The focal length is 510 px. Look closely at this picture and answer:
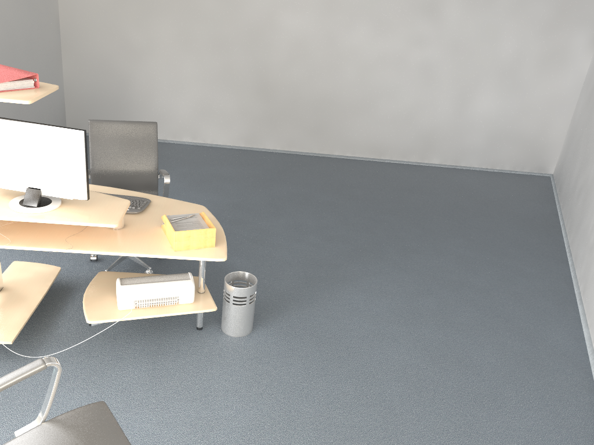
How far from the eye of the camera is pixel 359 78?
6.91 metres

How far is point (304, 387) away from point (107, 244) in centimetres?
136

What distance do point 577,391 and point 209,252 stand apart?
2429 millimetres

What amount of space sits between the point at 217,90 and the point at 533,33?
4271 millimetres

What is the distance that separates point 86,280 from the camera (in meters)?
3.70

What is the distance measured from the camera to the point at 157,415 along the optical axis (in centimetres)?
264

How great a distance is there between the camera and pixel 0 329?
289 cm

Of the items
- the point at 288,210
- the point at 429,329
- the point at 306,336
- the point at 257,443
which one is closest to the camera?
the point at 257,443

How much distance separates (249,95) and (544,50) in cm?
405

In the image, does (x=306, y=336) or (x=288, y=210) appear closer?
(x=306, y=336)

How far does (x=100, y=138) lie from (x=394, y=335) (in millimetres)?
2531

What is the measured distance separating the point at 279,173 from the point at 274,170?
11 cm

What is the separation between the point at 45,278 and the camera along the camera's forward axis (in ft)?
11.2

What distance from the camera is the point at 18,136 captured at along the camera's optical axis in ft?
8.44

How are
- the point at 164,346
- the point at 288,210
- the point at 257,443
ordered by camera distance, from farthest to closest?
the point at 288,210, the point at 164,346, the point at 257,443

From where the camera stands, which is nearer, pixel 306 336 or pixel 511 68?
pixel 306 336

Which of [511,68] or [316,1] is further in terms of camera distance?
[511,68]

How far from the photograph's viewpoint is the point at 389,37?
6.72 meters

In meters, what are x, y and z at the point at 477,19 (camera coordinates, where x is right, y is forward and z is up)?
(2.36, 6.73, 2.65)

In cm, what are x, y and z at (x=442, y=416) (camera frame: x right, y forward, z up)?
(81, 287, -109)

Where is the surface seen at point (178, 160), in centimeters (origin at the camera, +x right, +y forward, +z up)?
(-146, 638, 77)

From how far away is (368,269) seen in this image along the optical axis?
14.3ft

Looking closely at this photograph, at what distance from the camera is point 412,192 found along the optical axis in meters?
6.31
